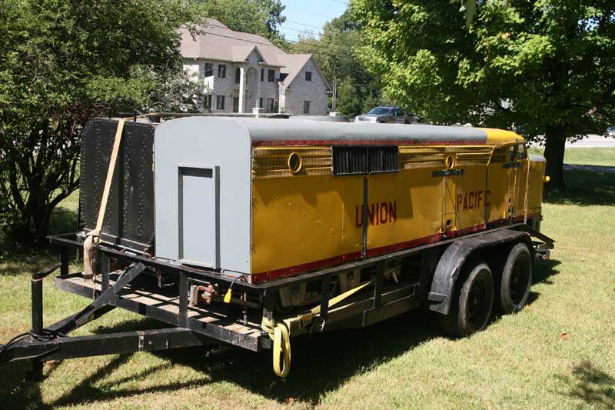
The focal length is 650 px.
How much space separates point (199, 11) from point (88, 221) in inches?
317

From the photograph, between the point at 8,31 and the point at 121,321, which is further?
the point at 8,31

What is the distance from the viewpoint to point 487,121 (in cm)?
2117

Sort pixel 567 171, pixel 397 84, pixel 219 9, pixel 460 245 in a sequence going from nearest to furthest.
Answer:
pixel 460 245
pixel 397 84
pixel 567 171
pixel 219 9

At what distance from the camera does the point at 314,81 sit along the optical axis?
2574 inches

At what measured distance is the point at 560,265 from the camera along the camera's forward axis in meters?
11.4

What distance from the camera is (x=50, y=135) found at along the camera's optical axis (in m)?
9.63

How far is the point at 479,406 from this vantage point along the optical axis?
18.5 feet

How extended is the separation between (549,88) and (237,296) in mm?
15459

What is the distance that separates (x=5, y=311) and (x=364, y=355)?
416 centimetres

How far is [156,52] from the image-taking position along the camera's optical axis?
11703 mm

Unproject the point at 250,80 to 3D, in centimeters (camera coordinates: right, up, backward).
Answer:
(-500, 1101, -5747)

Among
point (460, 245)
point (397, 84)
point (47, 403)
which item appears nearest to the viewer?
point (47, 403)

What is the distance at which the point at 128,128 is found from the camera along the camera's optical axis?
5969mm

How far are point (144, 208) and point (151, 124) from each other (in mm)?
779

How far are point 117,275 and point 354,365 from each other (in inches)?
101

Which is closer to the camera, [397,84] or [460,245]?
[460,245]

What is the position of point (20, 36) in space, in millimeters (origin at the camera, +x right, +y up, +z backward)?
(-4114, 2412, -9312)

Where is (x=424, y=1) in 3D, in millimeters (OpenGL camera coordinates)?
(3326, 5758, -18438)

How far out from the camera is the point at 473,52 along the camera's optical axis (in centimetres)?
1889

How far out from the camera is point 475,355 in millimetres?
6844

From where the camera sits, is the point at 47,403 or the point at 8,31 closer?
the point at 47,403

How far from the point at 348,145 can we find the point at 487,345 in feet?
9.31
